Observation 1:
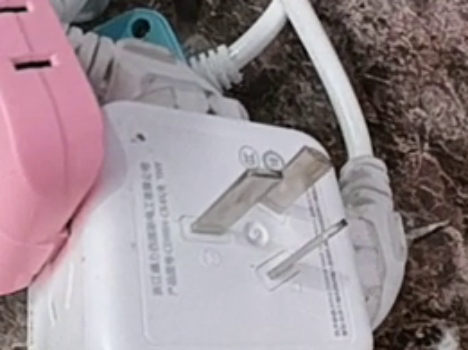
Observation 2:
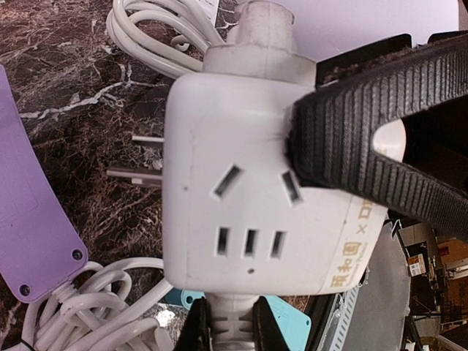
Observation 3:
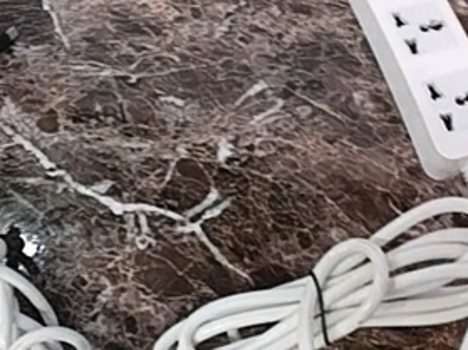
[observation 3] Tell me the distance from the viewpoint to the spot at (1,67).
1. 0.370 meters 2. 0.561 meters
1
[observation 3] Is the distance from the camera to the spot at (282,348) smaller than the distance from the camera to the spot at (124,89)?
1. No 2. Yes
2
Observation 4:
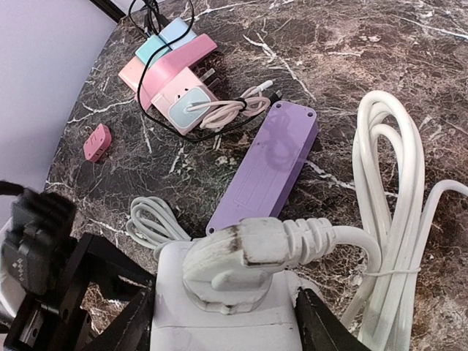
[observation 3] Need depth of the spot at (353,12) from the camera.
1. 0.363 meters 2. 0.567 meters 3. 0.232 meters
1
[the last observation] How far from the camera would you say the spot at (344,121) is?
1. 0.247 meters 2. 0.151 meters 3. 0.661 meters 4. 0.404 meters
1
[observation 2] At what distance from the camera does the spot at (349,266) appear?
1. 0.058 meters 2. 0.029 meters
1
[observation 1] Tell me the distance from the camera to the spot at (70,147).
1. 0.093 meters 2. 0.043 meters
1
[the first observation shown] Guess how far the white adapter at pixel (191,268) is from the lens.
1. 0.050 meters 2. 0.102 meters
2
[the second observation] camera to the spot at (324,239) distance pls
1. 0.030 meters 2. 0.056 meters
2
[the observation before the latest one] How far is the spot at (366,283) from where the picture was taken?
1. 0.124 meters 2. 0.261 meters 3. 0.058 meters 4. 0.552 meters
2
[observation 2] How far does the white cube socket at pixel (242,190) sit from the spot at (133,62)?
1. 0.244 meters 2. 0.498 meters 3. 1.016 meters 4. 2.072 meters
1
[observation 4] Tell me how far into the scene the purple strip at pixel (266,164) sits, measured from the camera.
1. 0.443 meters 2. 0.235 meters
2
